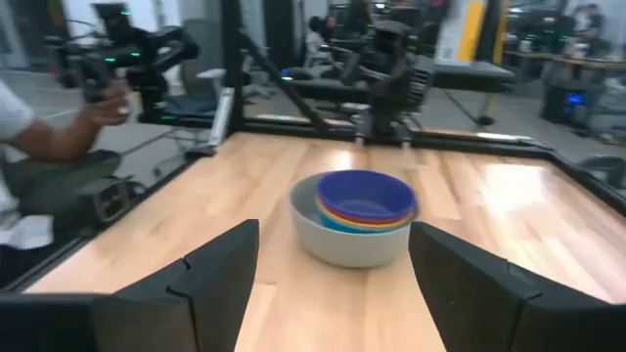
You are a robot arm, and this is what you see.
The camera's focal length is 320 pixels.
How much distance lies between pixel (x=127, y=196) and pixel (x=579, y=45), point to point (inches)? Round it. Looks like 200in.
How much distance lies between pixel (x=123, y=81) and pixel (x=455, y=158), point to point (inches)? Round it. Looks like 31in.
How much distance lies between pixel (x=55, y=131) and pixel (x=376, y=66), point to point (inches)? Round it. Looks like 33in.
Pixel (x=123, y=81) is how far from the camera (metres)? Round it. Maybe 0.74m.
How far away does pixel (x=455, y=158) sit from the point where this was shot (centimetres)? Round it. I'd estimate 72cm.
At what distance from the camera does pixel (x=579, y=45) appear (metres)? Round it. Roughly 3.78m.
